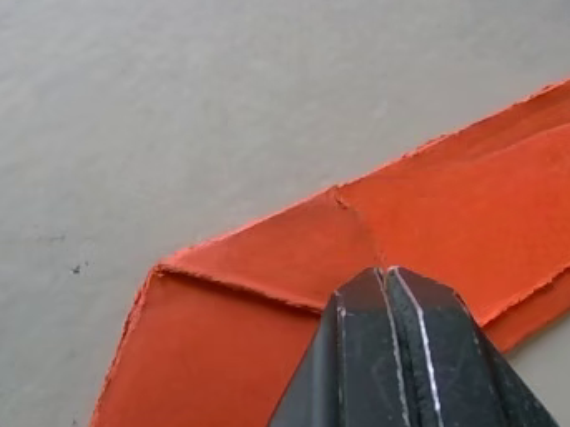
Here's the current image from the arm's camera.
- depth offset the spot at pixel (x=20, y=30) relative to the spot at pixel (x=255, y=213): 20 mm.
- the paper seen at (x=467, y=208) distance from viewpoint: 119 mm.
- sensor-to-spot at pixel (x=527, y=137) distance: 129 mm.
- the spot at pixel (x=52, y=364) distance from lens: 103 mm.
- the spot at pixel (x=363, y=251) distance from lens: 111 mm.
- distance between the spot at pixel (x=560, y=324) and the paper seen at (x=467, y=208): 26 mm.
- farther from camera (the spot at pixel (x=529, y=47) vs the spot at pixel (x=560, y=324)): The spot at pixel (x=529, y=47).
